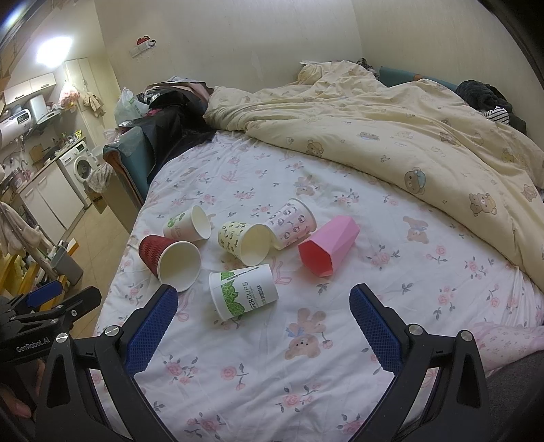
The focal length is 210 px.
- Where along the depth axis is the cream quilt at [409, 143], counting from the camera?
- 0.411 metres.
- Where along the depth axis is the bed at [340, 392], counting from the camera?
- 0.165 metres.
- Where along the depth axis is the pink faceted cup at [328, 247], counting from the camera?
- 0.276 metres.
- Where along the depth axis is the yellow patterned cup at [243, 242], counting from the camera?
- 0.308 metres.
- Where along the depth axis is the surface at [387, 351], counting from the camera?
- 0.065 metres.
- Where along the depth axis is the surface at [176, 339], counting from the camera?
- 0.249 metres.
